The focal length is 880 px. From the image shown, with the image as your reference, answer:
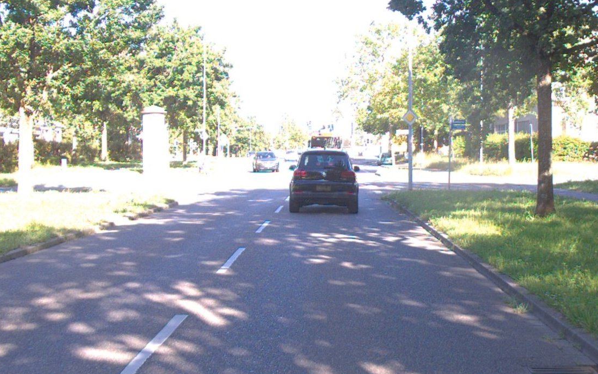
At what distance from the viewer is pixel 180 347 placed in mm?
7185

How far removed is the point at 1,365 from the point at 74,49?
26567 millimetres

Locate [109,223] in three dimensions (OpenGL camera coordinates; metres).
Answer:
(-4.20, -0.78, -19.84)

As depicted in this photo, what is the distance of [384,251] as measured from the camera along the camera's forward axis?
14136mm

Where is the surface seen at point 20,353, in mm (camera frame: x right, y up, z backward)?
(-2197, -1251, -7142)

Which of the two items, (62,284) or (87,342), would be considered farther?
(62,284)

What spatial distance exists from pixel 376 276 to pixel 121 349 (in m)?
4.65

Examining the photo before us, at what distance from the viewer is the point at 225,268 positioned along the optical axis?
1194 cm

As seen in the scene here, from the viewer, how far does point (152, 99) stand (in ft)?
207

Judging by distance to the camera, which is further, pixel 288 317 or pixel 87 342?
pixel 288 317

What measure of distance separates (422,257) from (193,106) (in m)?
51.3

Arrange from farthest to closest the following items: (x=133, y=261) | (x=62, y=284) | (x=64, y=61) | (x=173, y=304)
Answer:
(x=64, y=61), (x=133, y=261), (x=62, y=284), (x=173, y=304)

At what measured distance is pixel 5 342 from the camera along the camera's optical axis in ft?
25.1

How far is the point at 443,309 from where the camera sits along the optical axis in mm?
8923

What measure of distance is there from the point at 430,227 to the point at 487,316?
9979mm

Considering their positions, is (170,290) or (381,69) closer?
(170,290)

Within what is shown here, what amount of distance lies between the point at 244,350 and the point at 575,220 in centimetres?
1202

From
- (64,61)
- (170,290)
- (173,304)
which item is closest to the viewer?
(173,304)

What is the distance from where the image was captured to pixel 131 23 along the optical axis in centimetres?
3031

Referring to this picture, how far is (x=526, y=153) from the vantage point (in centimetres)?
6393

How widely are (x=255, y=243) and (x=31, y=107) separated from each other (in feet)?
53.2

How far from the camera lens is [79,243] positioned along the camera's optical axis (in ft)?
53.6

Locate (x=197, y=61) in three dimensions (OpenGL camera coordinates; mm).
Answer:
(-6902, 8160, -60180)
